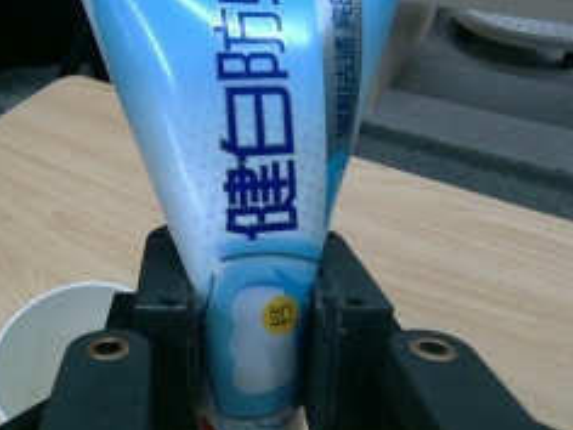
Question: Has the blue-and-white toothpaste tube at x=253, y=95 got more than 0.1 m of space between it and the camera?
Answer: No

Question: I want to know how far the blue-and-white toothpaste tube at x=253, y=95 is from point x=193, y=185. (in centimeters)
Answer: 1.6 cm

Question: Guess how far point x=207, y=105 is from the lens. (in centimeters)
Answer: 7.7 cm

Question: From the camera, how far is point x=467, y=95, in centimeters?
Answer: 172.9 cm

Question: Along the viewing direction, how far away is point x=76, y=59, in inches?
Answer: 57.6 in

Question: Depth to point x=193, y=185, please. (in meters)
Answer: 0.078 m

